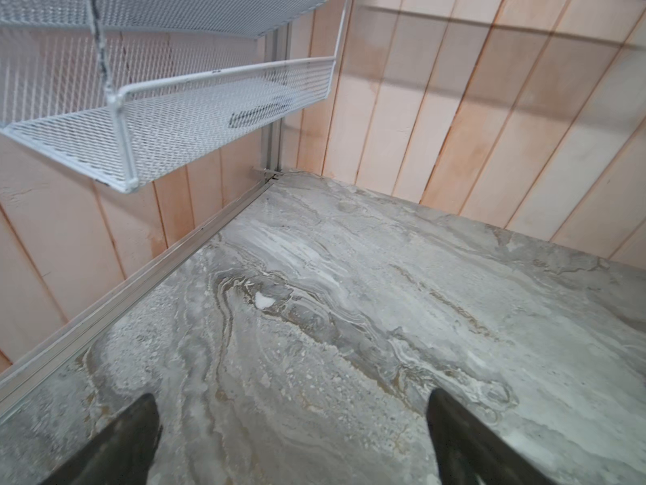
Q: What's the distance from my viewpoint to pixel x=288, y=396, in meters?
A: Pixel x=288, y=396 has a depth from the camera of 0.199 m.
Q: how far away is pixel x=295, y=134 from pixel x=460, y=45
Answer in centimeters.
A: The distance of pixel x=460, y=45 from pixel x=295, y=134 is about 27.5 cm.
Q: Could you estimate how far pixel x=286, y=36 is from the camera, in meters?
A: The camera sees pixel x=286, y=36 at a depth of 0.435 m.
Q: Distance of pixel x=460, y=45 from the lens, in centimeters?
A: The depth of pixel x=460, y=45 is 40.1 cm.
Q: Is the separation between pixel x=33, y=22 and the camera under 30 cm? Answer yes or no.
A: yes
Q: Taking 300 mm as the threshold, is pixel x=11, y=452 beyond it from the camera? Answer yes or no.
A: no
